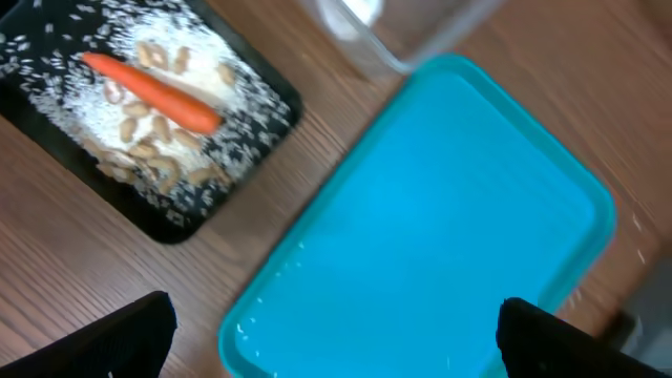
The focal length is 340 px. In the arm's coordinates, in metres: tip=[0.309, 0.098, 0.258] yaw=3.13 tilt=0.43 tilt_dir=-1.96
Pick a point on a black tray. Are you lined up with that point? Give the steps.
Black tray: pixel (19, 22)
Where the gripper would land: (292, 207)
Gap right in the picture: about -0.246 m
Gap up in the picture: about 0.169 m
Picture right, in the arm's axes = (cos(yaw), sin(yaw)) = (cos(3.13), sin(3.13)) = (-1.000, 0.012)
Picture up, in the arm's axes = (-sin(yaw), cos(yaw)) = (-0.012, -1.000)
Move = gap right * picture right + gap up * picture up = -0.246 * (-1.000, 0.012) + 0.169 * (-0.012, -1.000) = (0.244, -0.172) m
New position = tip + move = (0.309, 0.098) + (0.244, -0.172) = (0.553, -0.074) m
Length of the move = sqrt(0.244^2 + (-0.172)^2) = 0.299 m
Lined up (within 0.02 m)? 0.299 >= 0.02, so no
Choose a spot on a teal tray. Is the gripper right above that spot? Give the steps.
Teal tray: pixel (458, 219)
Where the gripper would land: (292, 207)
Gap right in the picture: about 0.185 m
Gap up in the picture: about -0.014 m
Picture right, in the arm's axes = (cos(yaw), sin(yaw)) = (cos(3.13), sin(3.13)) = (-1.000, 0.012)
Picture up, in the arm's axes = (-sin(yaw), cos(yaw)) = (-0.012, -1.000)
Move = gap right * picture right + gap up * picture up = 0.185 * (-1.000, 0.012) + (-0.014) * (-0.012, -1.000) = (-0.185, 0.016) m
New position = tip + move = (0.309, 0.098) + (-0.185, 0.016) = (0.124, 0.114) m
Length of the move = sqrt((-0.185)^2 + 0.016^2) = 0.186 m
Lined up (within 0.02 m)? 0.186 >= 0.02, so no
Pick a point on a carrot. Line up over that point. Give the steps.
Carrot: pixel (192, 114)
Where the gripper would land: (292, 207)
Gap right in the picture: about -0.092 m
Gap up in the picture: about 0.088 m
Picture right, in the arm's axes = (cos(yaw), sin(yaw)) = (cos(3.13), sin(3.13)) = (-1.000, 0.012)
Picture up, in the arm's axes = (-sin(yaw), cos(yaw)) = (-0.012, -1.000)
Move = gap right * picture right + gap up * picture up = -0.092 * (-1.000, 0.012) + 0.088 * (-0.012, -1.000) = (0.091, -0.089) m
New position = tip + move = (0.309, 0.098) + (0.091, -0.089) = (0.400, 0.009) m
Length of the move = sqrt(0.091^2 + (-0.089)^2) = 0.127 m
Already lined up (within 0.02 m)? 0.127 >= 0.02, so no
